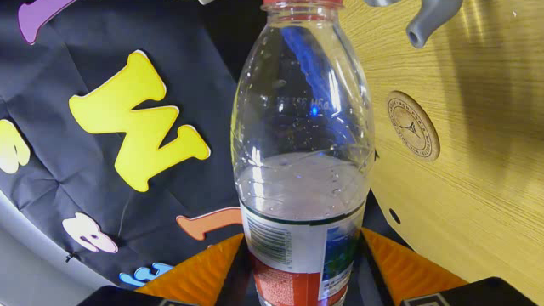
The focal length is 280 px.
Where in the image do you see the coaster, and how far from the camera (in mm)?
[413, 125], 318 mm

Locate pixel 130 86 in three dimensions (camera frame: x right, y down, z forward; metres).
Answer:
(-0.357, -0.173, 0.584)

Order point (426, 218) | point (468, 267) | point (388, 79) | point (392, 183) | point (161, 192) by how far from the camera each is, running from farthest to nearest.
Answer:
point (161, 192), point (392, 183), point (426, 218), point (468, 267), point (388, 79)

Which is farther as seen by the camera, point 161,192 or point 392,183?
point 161,192

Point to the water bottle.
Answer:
(303, 151)

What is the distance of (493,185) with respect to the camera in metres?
0.205

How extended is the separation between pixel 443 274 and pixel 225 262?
0.093m

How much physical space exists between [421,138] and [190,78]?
502 mm

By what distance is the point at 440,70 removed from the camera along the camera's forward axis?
196 millimetres

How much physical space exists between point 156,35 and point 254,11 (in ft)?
0.784

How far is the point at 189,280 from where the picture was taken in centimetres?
9.5

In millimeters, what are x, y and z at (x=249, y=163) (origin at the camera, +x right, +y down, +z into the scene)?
(-8, 4, 97)

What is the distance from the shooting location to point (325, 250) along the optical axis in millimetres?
103

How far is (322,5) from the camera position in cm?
8.1

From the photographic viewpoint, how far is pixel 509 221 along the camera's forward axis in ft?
0.645

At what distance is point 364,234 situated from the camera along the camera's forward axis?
0.423 feet

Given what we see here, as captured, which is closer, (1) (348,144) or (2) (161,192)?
(1) (348,144)

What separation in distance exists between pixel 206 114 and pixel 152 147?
187mm

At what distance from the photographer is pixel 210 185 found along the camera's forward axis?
0.709 meters
